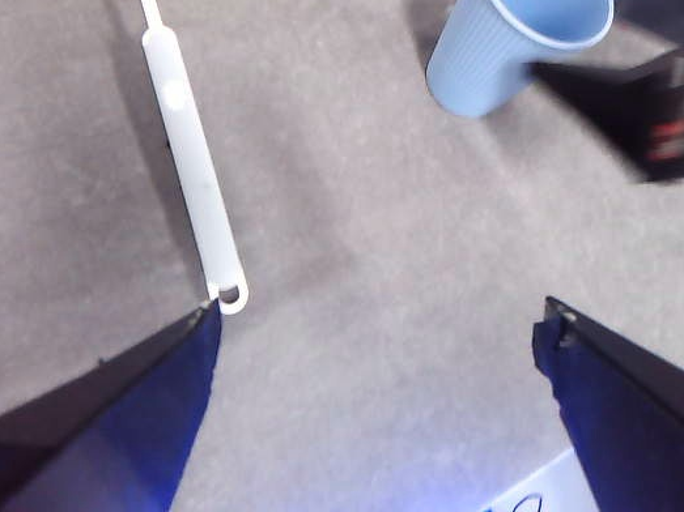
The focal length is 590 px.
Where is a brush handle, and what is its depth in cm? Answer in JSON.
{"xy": [183, 127], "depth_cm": 32.9}
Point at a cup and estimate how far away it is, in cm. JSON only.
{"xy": [535, 1], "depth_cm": 37.7}
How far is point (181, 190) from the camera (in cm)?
33.5
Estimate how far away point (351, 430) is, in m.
0.094
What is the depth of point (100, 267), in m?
0.307
